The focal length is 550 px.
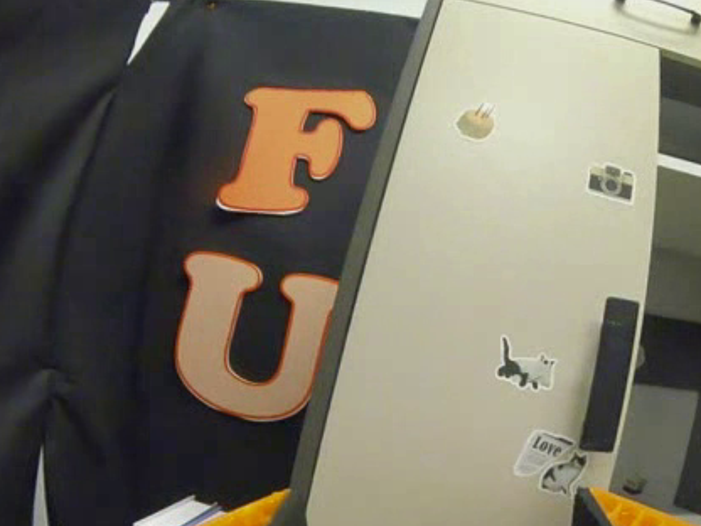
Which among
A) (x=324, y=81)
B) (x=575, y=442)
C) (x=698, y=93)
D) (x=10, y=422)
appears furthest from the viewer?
(x=324, y=81)

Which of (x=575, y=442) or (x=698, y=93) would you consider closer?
(x=575, y=442)

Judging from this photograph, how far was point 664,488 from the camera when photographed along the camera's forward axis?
0.644 meters

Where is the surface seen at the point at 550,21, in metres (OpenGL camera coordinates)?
(0.216, 0.310, -0.519)

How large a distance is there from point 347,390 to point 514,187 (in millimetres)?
250

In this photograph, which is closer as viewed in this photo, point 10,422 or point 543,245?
point 543,245

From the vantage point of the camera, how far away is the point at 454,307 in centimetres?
44.2

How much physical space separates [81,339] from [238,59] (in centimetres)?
73.8

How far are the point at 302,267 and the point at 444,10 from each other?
562 millimetres

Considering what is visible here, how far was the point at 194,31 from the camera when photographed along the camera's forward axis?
3.777ft

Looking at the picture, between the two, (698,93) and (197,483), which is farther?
(197,483)

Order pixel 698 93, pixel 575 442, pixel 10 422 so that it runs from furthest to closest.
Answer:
pixel 10 422, pixel 698 93, pixel 575 442

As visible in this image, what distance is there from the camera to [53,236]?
35.83 inches

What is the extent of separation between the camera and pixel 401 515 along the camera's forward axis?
0.403 metres

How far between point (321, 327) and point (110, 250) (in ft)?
1.495

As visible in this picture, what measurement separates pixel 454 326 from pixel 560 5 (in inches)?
17.18

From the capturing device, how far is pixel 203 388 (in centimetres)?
94.3

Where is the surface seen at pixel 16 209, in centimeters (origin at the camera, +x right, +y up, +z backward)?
(-59.6, 9.3, -81.7)

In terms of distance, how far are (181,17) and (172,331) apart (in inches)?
33.17

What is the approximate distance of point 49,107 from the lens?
0.848 metres

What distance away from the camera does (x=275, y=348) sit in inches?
36.60

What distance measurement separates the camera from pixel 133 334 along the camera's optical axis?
1000mm

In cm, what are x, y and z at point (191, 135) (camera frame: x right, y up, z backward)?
(-33.8, 29.1, -106.0)
